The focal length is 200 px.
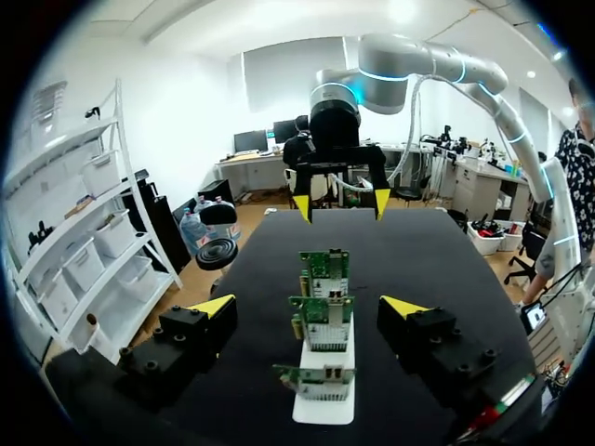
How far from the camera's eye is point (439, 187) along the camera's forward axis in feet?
7.49

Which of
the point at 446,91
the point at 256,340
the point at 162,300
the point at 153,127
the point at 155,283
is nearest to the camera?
the point at 256,340

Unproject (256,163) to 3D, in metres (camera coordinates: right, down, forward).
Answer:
(-0.869, -1.094, 3.184)

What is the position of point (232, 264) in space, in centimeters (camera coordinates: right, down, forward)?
(-19.2, 9.7, 47.9)

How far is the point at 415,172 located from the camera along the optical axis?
2.52 meters

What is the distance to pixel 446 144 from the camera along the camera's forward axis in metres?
1.45

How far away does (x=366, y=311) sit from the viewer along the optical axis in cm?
32.2

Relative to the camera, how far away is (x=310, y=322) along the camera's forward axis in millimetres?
205

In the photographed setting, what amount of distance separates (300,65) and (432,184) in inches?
105.41

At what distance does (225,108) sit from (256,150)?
0.96 metres

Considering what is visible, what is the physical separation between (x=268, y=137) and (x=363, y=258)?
294.1 centimetres

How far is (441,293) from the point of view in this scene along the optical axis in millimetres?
319

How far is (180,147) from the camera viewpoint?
190.5 cm

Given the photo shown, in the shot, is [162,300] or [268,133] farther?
[268,133]

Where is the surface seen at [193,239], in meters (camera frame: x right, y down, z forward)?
(-1.149, 0.123, 1.762)

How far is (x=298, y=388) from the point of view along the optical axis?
5.43 inches

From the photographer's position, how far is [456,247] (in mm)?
427

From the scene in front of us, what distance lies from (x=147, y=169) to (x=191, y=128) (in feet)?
2.91

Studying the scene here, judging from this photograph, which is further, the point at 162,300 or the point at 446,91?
the point at 446,91

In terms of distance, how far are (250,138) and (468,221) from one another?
10.591ft

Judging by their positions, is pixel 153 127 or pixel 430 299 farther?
pixel 153 127

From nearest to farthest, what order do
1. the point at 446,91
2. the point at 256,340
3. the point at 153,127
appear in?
the point at 256,340, the point at 153,127, the point at 446,91

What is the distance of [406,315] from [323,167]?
0.25 meters
